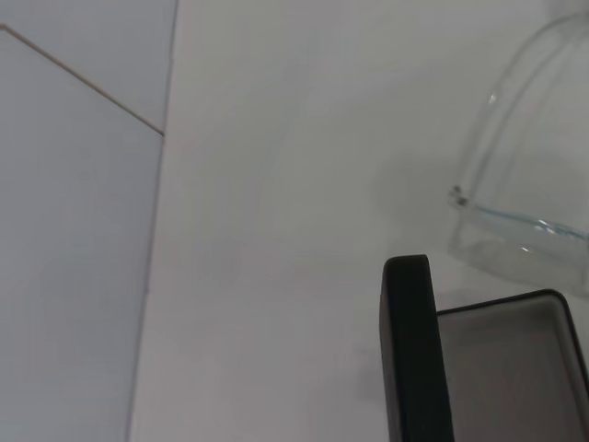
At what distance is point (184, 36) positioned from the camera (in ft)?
1.740

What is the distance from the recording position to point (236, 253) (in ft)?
1.372

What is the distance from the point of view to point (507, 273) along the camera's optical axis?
309mm

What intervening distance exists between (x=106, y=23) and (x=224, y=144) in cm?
13.6

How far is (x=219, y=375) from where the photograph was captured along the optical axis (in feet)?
1.302

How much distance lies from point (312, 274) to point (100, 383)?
0.171 m

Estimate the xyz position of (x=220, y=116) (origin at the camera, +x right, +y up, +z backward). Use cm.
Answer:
(-5.6, 8.9, -46.5)

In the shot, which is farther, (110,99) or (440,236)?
(110,99)

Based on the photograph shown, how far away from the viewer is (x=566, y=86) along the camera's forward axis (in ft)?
1.062

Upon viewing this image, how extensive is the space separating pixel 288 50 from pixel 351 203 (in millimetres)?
150

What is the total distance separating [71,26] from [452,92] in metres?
0.281

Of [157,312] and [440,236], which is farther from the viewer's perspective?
[157,312]

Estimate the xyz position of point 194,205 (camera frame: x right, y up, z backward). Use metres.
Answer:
(-0.076, 0.014, -0.455)

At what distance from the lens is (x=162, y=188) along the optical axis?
0.482 m

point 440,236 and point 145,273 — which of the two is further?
point 145,273

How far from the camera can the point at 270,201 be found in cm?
41.2

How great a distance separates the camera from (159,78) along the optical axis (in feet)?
1.655
